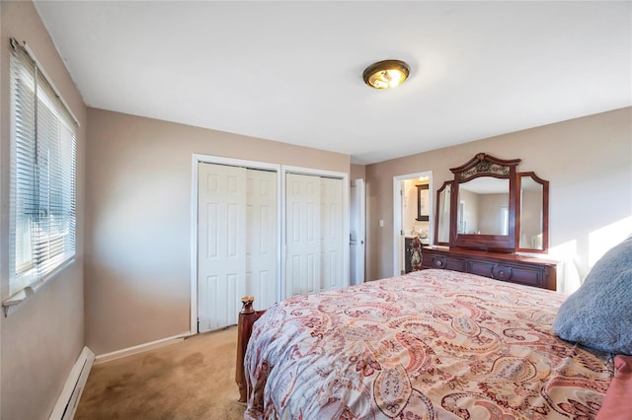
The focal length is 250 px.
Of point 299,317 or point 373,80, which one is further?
point 373,80

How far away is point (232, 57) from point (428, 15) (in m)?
1.13

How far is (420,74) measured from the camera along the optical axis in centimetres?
172

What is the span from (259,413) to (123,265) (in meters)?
1.96

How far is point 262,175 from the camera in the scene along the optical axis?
3203 millimetres

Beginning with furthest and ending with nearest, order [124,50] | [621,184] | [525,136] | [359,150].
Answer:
[359,150], [525,136], [621,184], [124,50]

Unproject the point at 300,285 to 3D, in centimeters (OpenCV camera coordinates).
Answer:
(-22, 106, 352)

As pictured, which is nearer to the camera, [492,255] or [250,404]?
[250,404]

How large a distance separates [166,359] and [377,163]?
4005 millimetres

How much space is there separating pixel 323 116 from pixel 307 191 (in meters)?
1.29

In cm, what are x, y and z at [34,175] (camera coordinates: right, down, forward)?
(-135, -16, 120)

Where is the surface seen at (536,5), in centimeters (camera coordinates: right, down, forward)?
(103, -96, 117)

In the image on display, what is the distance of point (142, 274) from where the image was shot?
245cm

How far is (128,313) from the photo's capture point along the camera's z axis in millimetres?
2383

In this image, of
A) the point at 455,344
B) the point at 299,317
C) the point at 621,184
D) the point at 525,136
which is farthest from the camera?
the point at 525,136

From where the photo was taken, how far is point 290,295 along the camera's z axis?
341 centimetres

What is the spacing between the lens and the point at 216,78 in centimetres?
181

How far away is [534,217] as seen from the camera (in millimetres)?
2752

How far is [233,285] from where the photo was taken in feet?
9.65

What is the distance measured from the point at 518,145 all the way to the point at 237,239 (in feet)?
11.2

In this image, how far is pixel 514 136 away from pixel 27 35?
13.2 feet

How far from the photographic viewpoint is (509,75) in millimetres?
1729

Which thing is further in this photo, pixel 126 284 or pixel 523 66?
pixel 126 284
